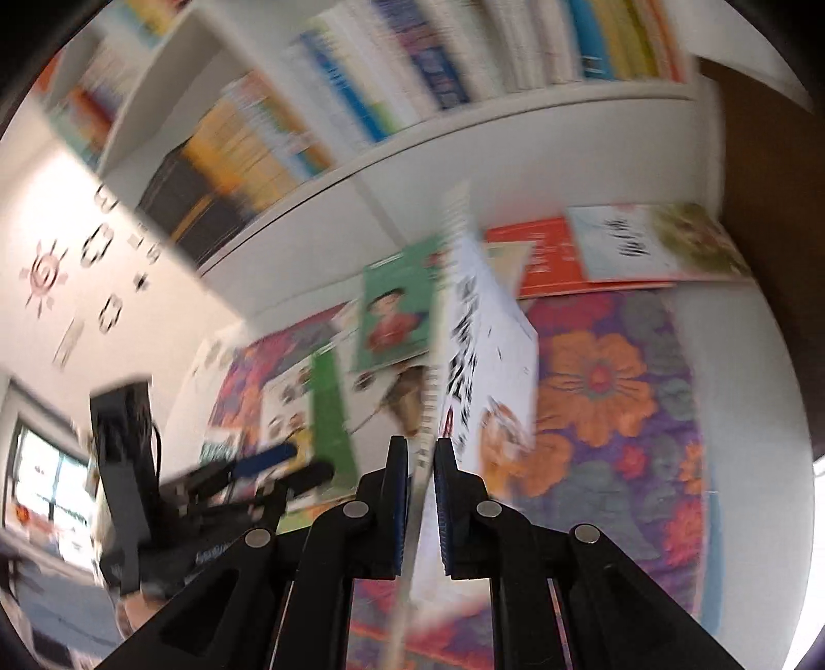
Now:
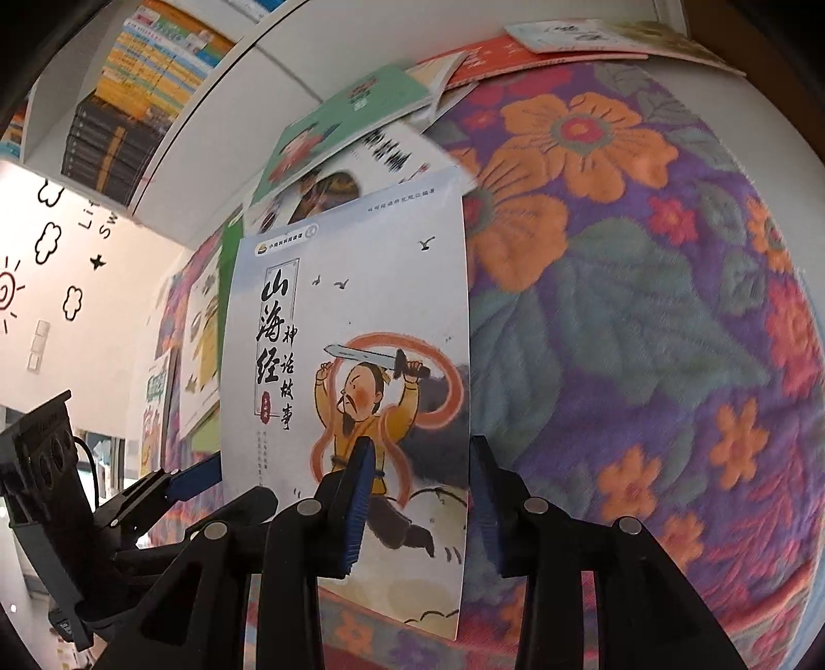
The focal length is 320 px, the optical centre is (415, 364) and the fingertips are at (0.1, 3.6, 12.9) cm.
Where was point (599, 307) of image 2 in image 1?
[573, 514]
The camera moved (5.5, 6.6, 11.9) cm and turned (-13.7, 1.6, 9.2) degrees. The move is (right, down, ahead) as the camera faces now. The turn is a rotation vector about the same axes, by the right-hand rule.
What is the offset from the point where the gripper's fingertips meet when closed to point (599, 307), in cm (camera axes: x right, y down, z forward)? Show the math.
In image 1: (573, 514)
Lens distortion: too large to triangulate
Depth by eye ≈ 11.2 cm
Right of the camera ≈ 7.4 cm
Down from the camera ≈ -2.3 cm
Offset = (right, down, depth) - fingertips = (7.4, -2.3, 11.2) - (0.1, 3.6, 12.9) = (7.3, -5.9, -1.7) cm
Between the fingers? no
